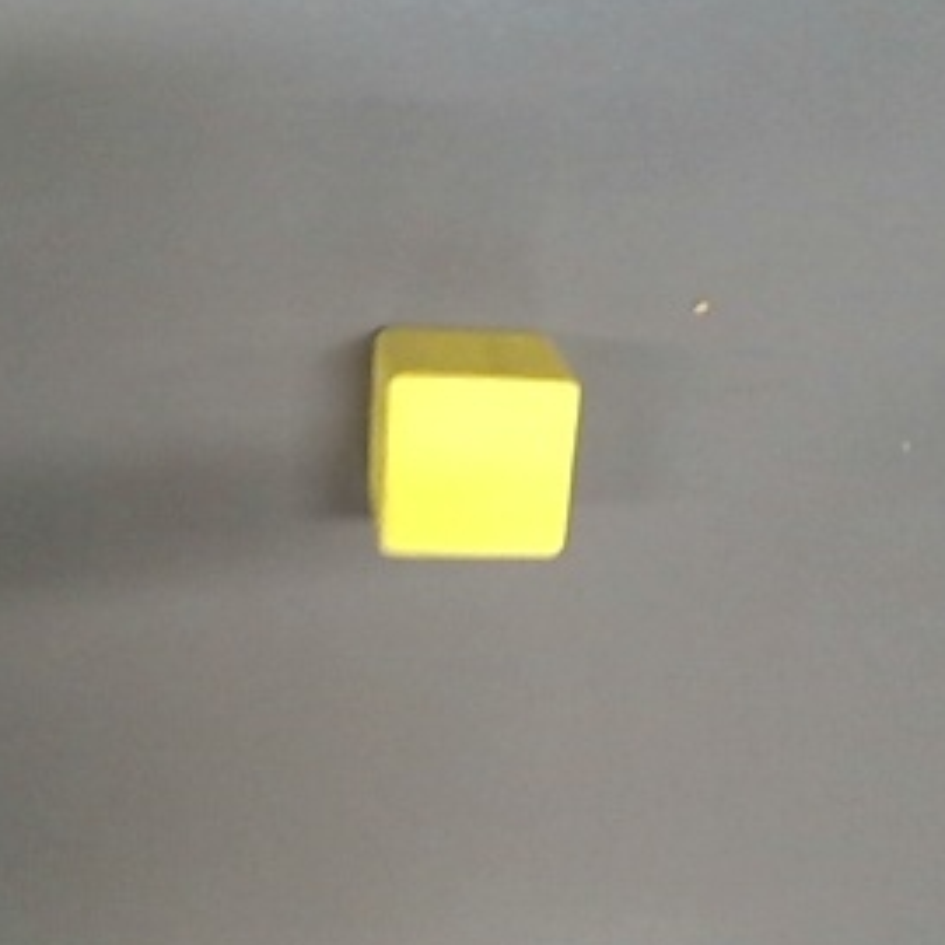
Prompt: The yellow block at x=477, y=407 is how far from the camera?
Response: approx. 13.9 inches

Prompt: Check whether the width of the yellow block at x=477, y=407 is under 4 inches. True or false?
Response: true

